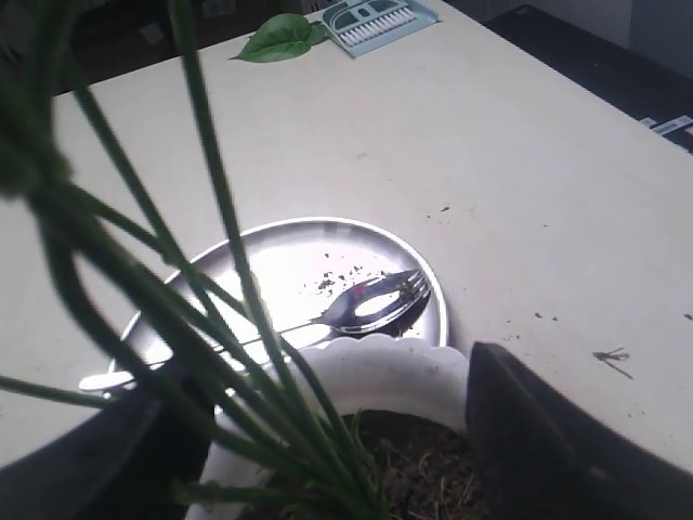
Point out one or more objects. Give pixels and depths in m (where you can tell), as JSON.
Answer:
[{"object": "soil", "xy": [423, 456], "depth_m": 0.193}, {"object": "stems", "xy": [250, 315]}]

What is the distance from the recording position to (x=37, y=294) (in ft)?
1.359

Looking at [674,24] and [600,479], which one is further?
[674,24]

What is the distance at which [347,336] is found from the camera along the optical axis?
12.09 inches

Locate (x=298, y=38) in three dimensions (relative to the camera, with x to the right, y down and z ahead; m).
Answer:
(-0.058, -0.249, 0.672)

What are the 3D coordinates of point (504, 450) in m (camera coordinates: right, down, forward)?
(0.028, 0.038, 0.096)

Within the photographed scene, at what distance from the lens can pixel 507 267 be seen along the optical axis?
32.9 cm

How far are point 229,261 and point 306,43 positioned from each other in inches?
15.27

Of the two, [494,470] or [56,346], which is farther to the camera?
[56,346]

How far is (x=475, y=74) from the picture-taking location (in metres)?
0.533

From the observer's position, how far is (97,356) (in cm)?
34.8

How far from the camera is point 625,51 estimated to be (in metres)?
0.874

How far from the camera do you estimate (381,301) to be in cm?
31.5

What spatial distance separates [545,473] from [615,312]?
0.239 m

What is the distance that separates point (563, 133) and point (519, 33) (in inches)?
26.95

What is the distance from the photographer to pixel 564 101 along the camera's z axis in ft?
1.505

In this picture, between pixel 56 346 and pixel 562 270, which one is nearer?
pixel 562 270

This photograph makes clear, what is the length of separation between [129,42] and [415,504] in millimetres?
1458
